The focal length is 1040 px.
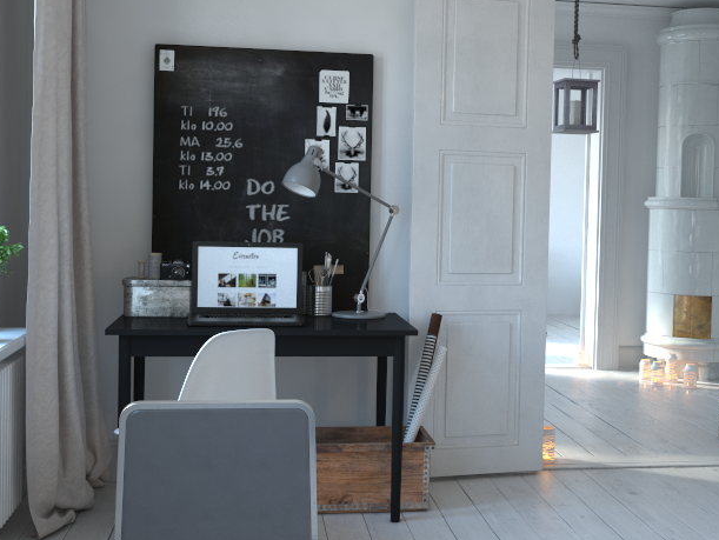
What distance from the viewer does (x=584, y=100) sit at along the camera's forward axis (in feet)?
20.3

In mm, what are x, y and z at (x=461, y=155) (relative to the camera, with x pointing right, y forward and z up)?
(458, 4637, 511)

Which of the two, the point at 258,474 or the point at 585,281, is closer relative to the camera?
the point at 258,474

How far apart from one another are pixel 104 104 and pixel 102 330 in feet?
3.23

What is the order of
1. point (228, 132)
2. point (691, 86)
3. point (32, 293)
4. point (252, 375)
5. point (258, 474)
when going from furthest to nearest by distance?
point (691, 86) → point (228, 132) → point (32, 293) → point (252, 375) → point (258, 474)

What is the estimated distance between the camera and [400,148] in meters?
4.75

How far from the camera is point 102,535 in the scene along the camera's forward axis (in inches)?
155

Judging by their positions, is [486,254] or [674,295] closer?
[486,254]

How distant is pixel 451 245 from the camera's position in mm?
4645

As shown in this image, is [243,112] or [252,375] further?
[243,112]

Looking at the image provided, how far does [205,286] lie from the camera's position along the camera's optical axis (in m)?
4.31

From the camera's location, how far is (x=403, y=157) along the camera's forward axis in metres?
4.75

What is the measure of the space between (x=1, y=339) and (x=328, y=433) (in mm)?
1449

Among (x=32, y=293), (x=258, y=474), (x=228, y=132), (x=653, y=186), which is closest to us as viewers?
(x=258, y=474)

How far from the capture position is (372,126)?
15.5 feet

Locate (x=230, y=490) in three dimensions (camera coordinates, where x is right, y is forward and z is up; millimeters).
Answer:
(-289, 2389, -494)

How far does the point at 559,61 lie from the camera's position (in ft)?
25.6

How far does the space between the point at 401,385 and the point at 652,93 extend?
15.7ft

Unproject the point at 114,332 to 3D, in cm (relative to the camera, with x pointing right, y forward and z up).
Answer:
(-89, 390, -23)

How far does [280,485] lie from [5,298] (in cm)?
228

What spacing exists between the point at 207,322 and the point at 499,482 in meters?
1.58

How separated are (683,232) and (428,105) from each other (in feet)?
11.8

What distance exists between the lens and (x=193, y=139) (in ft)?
15.1
